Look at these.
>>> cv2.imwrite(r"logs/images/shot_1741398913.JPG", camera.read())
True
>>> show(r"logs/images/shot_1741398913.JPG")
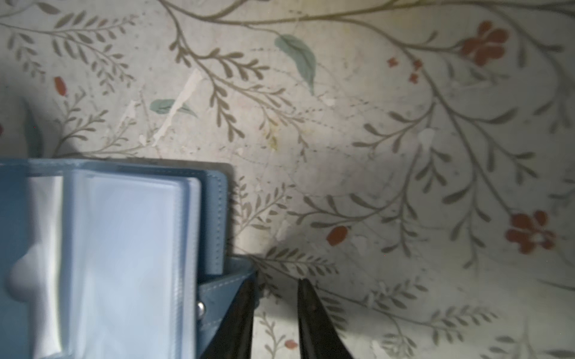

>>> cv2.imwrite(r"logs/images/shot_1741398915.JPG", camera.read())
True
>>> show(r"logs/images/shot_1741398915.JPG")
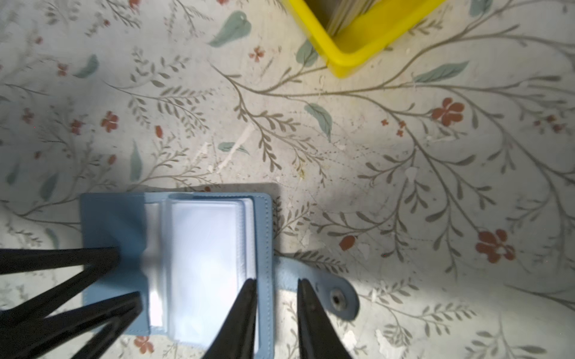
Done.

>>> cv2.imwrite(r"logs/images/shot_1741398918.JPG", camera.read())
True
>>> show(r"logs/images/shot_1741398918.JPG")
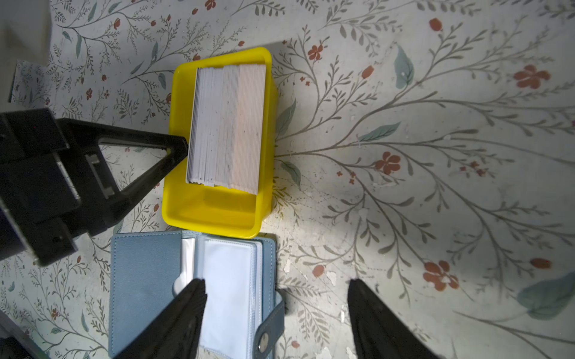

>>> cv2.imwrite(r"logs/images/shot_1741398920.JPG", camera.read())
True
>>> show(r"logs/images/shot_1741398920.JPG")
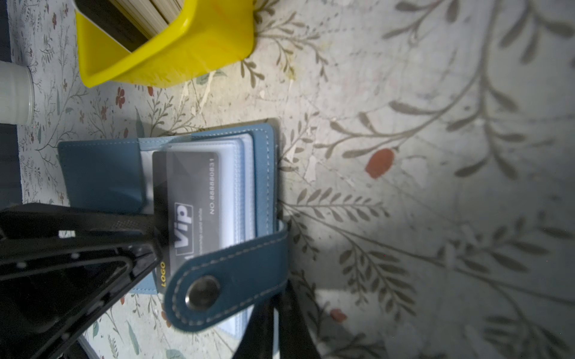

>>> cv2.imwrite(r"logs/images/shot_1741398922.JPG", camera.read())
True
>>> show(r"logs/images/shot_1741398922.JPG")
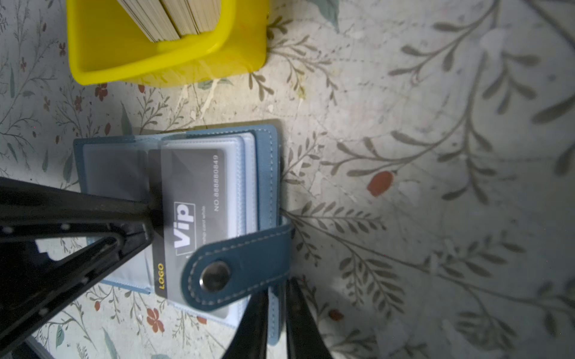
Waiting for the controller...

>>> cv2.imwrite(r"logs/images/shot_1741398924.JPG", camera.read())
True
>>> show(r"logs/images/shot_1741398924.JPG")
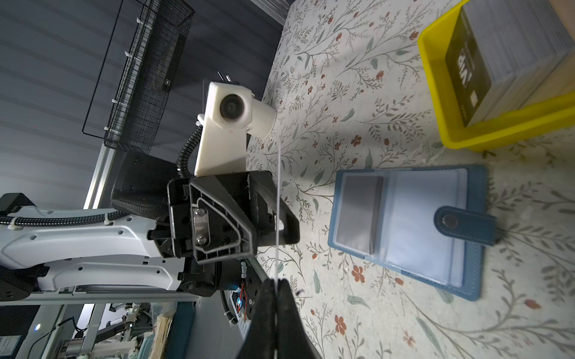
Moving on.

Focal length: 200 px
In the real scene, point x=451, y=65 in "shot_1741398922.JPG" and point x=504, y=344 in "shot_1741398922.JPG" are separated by ninety-four millimetres, point to point.
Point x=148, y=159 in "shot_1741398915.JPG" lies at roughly one hundred fifty-eight millimetres from the camera.
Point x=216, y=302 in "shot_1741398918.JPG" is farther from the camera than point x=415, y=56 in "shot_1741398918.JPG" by thirty-nine millimetres.
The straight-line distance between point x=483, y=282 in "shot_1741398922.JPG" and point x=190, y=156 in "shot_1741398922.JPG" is one hundred twenty-seven millimetres.
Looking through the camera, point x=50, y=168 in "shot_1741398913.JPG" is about ninety-eight millimetres away.
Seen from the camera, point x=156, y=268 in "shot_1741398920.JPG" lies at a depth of one hundred twenty-two millimetres.
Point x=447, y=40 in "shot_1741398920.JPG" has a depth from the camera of sixty-two millimetres.
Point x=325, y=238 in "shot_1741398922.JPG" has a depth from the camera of ninety-four millimetres.
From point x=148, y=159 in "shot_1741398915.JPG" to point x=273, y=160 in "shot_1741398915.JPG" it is one hundred one millimetres.
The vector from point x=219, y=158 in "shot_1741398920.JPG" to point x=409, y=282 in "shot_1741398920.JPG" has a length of eighty-five millimetres.
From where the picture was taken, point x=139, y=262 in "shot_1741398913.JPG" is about ninety-three millimetres away.
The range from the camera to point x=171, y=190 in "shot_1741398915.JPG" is one hundred fifty-three millimetres.
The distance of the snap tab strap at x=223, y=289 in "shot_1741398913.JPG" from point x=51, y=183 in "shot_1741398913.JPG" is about ninety-seven millimetres.
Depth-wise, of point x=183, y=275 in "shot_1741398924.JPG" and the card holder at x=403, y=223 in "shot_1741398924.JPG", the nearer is the card holder at x=403, y=223 in "shot_1741398924.JPG".
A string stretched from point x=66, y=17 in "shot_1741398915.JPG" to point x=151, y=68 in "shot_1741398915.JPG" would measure one hundred millimetres.
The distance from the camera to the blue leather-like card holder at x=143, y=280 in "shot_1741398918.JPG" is one hundred seventy-six millimetres.
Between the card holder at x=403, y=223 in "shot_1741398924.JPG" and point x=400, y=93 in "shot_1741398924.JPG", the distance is one hundred fifty-four millimetres.
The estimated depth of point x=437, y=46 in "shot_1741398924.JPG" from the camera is two hundred seven millimetres.
